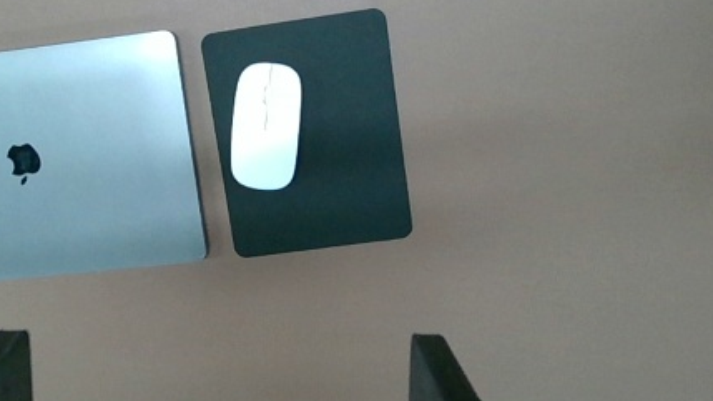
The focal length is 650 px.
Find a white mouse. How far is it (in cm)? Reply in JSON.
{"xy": [266, 113], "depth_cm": 55.8}
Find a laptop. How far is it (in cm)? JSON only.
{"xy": [27, 163], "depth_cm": 58.9}
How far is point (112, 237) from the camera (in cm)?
59.5
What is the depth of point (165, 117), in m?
0.57
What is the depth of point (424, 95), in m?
0.57
